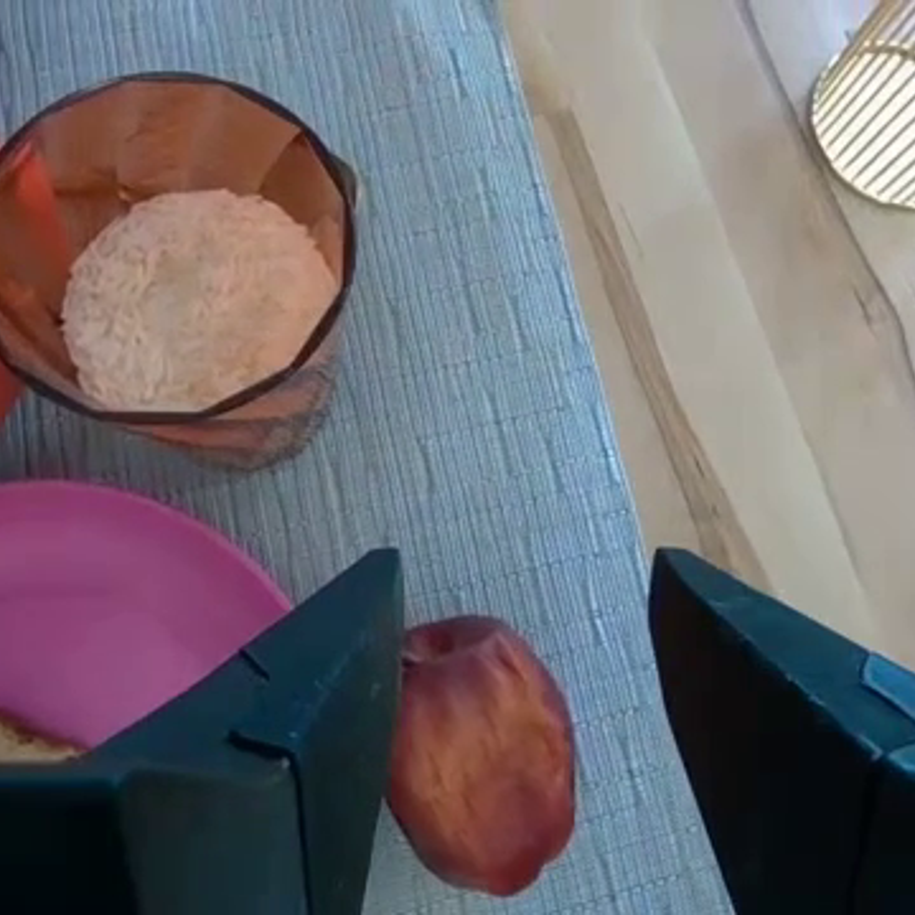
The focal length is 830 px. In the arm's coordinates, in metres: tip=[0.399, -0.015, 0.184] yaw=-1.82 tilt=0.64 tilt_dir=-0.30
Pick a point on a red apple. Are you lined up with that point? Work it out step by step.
Red apple: pixel (481, 766)
Going straight down, the gripper lands at: (486, 658)
Error right in the image: about -0.001 m
Error up in the image: about -0.030 m
Image right, in the arm's axes = (cos(yaw), sin(yaw)) = (cos(-1.82), sin(-1.82)) = (-0.247, -0.969)
Image up, in the arm's axes = (-sin(yaw), cos(yaw)) = (0.969, -0.247)
Move = error right * image right + error up * image up = -0.001 * (-0.247, -0.969) + (-0.030) * (0.969, -0.247) = (-0.029, 0.008) m
Goal = tip + move = (0.399, -0.015) + (-0.029, 0.008) = (0.370, -0.007) m
Length of the move = sqrt((-0.029)^2 + 0.008^2) = 0.030 m
Lined up (within 0.02 m)? 0.030 >= 0.02, so no
